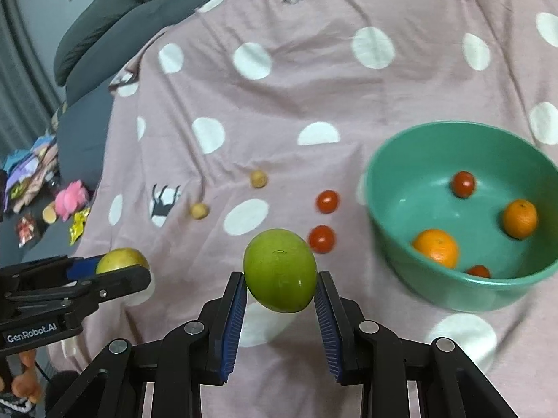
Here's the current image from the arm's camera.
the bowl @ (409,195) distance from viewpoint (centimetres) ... 26.6
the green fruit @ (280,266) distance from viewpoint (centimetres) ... 10.5
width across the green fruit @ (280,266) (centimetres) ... 3.2
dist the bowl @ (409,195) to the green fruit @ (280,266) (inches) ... 8.6
